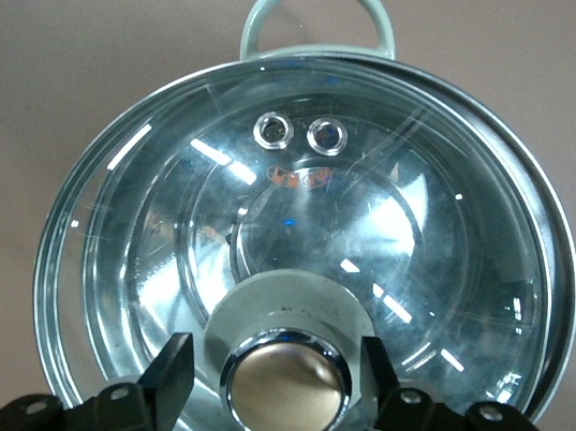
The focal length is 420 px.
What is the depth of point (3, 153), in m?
0.338
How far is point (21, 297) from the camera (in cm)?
36.1
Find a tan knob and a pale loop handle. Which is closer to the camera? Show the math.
Tan knob: pixel (283, 387), depth ≈ 13.7 cm
Pale loop handle: pixel (314, 3), depth ≈ 29.9 cm
Depths: 13.7 < 29.9
Closer: tan knob
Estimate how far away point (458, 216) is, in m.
0.249
